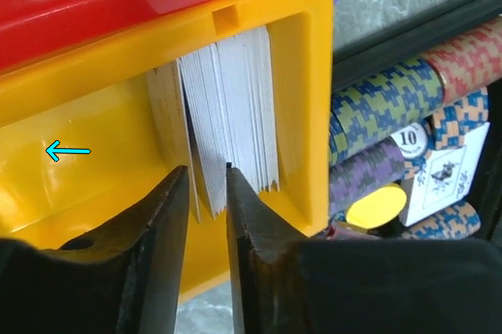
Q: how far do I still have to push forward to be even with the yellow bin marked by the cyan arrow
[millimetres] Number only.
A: 27
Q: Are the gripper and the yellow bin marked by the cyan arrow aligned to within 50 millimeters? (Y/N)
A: N.
